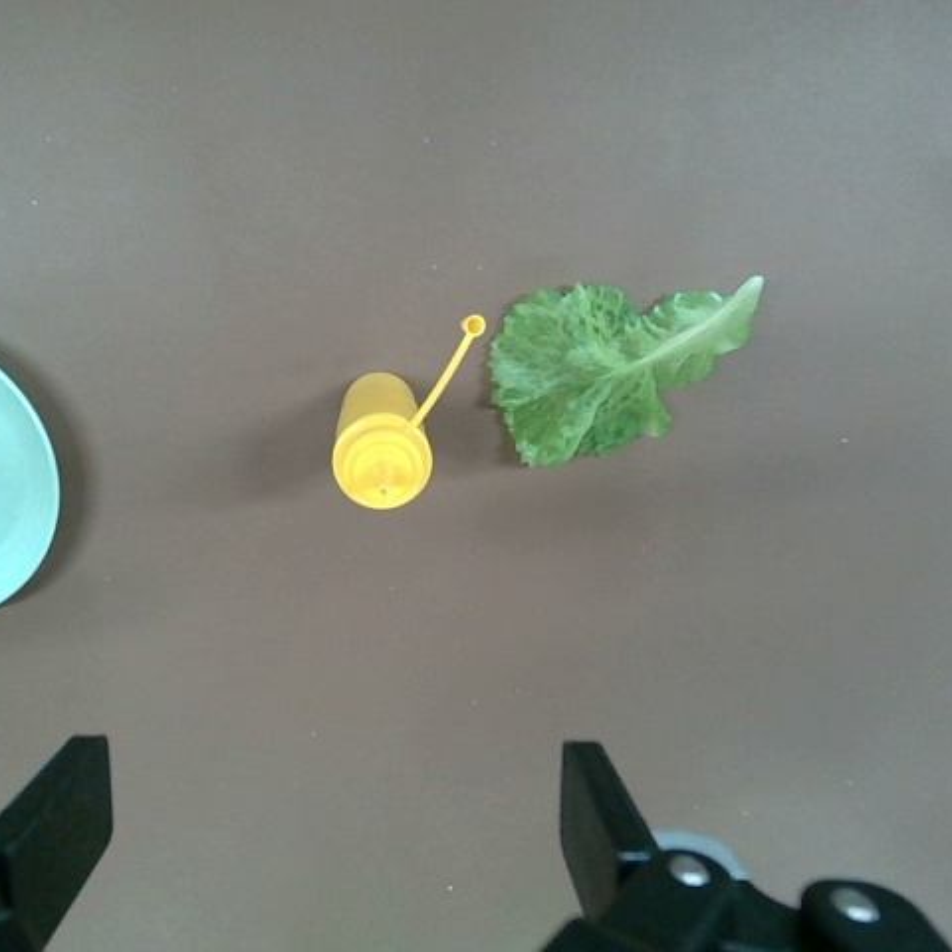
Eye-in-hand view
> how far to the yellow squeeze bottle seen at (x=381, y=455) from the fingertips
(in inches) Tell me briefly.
The yellow squeeze bottle seen at (x=381, y=455) sits 8.1 in from the gripper's fingertips.
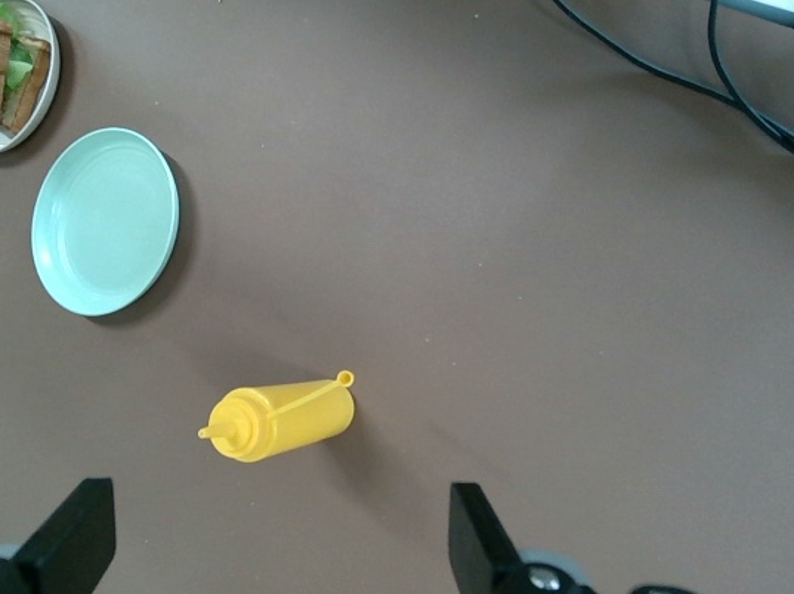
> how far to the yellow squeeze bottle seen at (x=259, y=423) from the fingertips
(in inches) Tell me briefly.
The yellow squeeze bottle seen at (x=259, y=423) sits 7.6 in from the gripper's fingertips.
